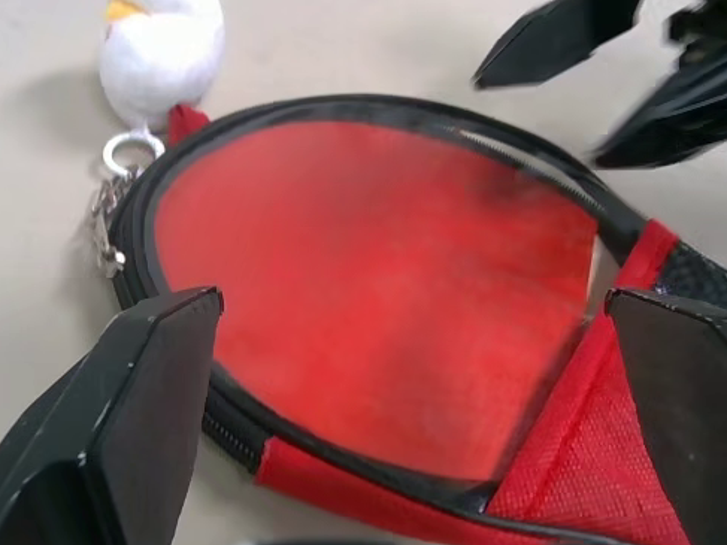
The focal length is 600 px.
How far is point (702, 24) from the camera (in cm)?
19.9
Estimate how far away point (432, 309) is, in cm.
18.3
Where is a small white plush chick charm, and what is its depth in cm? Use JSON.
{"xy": [160, 38], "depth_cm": 20.4}
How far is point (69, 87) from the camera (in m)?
0.247
